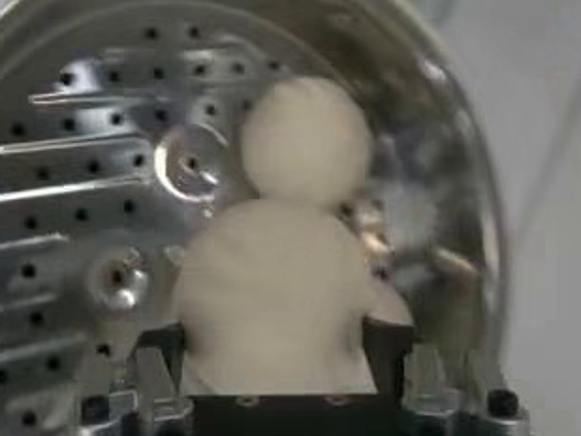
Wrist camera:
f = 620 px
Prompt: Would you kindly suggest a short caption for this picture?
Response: Gripper with pale, rounded items on perforated metal

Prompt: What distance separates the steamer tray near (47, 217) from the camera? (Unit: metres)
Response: 0.302

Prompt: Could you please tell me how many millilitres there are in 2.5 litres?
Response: There are 2,500 millilitres in 2.5 litres.

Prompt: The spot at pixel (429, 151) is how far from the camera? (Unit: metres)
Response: 0.371

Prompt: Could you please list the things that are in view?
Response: I can see pale, rounded, dough-like items, a round metal tray with holes, part of a dark gripper with metal fittings, and a light surface beside the tray.

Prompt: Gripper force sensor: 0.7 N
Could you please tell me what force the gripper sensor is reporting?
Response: The gripper sensor is reporting a force of 0.7 N.

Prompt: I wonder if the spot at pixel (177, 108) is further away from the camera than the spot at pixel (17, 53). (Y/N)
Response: Y

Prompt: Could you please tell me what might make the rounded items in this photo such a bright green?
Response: They're actually pale cream, not green.

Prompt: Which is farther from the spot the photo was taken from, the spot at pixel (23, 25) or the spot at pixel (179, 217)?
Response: spot at pixel (179, 217)

